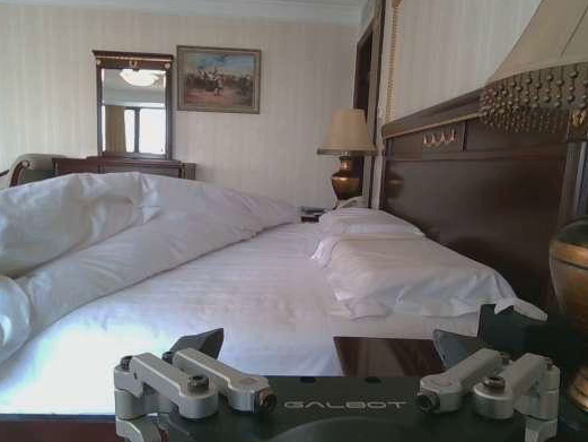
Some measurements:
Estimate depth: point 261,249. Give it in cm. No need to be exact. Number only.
182

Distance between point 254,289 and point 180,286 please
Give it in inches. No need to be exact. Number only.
8

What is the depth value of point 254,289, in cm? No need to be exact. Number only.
121

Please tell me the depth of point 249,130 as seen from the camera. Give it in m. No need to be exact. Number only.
4.41

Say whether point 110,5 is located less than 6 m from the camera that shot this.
yes

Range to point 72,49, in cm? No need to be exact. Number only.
427

